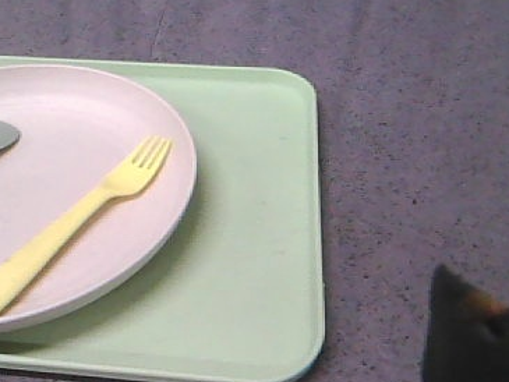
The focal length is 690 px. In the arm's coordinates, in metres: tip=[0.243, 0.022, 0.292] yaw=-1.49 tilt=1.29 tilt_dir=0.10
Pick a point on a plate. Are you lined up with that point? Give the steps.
Plate: pixel (80, 117)
Going straight down, the gripper lands: below the picture
Error right in the picture ≈ -0.088 m
Error up in the picture ≈ 0.317 m
Picture right, in the arm's axes = (cos(yaw), sin(yaw)) = (cos(-1.49), sin(-1.49)) = (0.081, -0.997)
Picture up, in the arm's axes = (-sin(yaw), cos(yaw)) = (0.997, 0.081)
Move = error right × picture right + error up × picture up = -0.088 × (0.081, -0.997) + 0.317 × (0.997, 0.081) = (0.309, 0.113) m
Target = tip + move = (0.243, 0.022) + (0.309, 0.113) = (0.552, 0.135) m
Distance to move = √(0.309² + 0.113²) = 0.329 m
Lined up (within 0.02 m)? 0.329 ≥ 0.02, so no
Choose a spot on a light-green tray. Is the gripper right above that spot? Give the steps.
Light-green tray: pixel (222, 312)
Going straight down, the gripper lands: below the picture
Error right in the picture ≈ 0.004 m
Error up in the picture ≈ 0.155 m
Picture right, in the arm's axes = (cos(yaw), sin(yaw)) = (cos(-1.49), sin(-1.49)) = (0.081, -0.997)
Picture up, in the arm's axes = (-sin(yaw), cos(yaw)) = (0.997, 0.081)
Move = error right × picture right + error up × picture up = 0.004 × (0.081, -0.997) + 0.155 × (0.997, 0.081) = (0.155, 0.009) m
Target = tip + move = (0.243, 0.022) + (0.155, 0.009) = (0.398, 0.031) m
Distance to move = √(0.155² + 0.009²) = 0.155 m
Lined up (within 0.02 m)? 0.155 ≥ 0.02, so no
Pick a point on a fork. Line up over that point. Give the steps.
Fork: pixel (135, 173)
Going straight down, the gripper lands: below the picture
Error right in the picture ≈ -0.045 m
Error up in the picture ≈ 0.257 m
Picture right, in the arm's axes = (cos(yaw), sin(yaw)) = (cos(-1.49), sin(-1.49)) = (0.081, -0.997)
Picture up, in the arm's axes = (-sin(yaw), cos(yaw)) = (0.997, 0.081)
Move = error right × picture right + error up × picture up = -0.045 × (0.081, -0.997) + 0.257 × (0.997, 0.081) = (0.253, 0.066) m
Target = tip + move = (0.243, 0.022) + (0.253, 0.066) = (0.496, 0.088) m
Distance to move = √(0.253² + 0.066²) = 0.261 m
Lined up already (within 0.02 m)? 0.261 ≥ 0.02, so no
